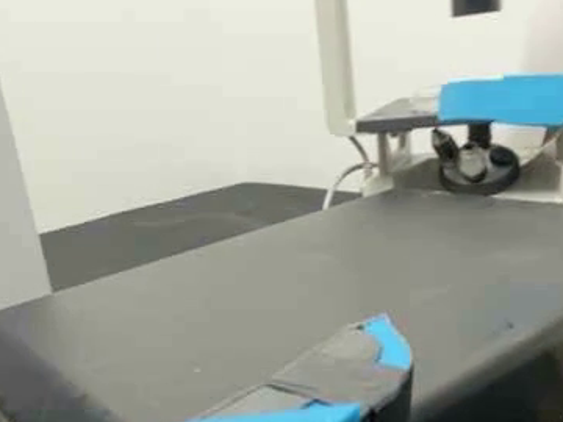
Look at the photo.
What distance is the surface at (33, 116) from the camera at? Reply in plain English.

Measured from the camera, the surface at (33, 116) is 115 centimeters away.

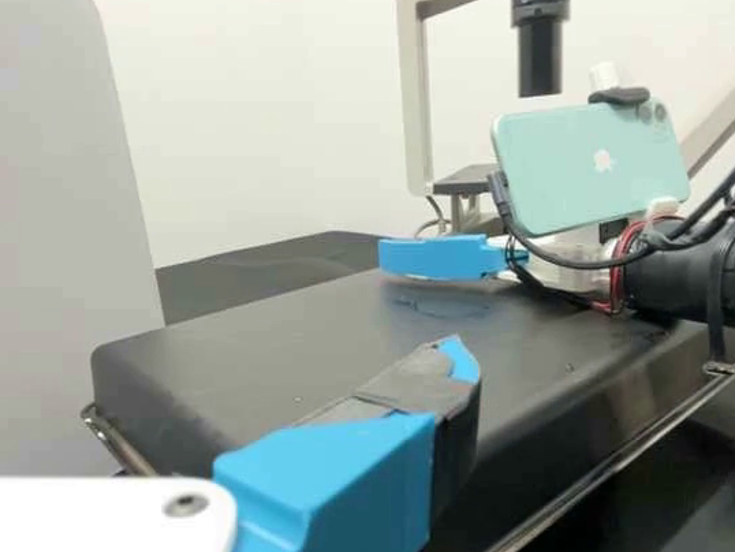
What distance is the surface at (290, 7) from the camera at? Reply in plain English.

Measured from the camera, the surface at (290, 7) is 130 centimeters away.

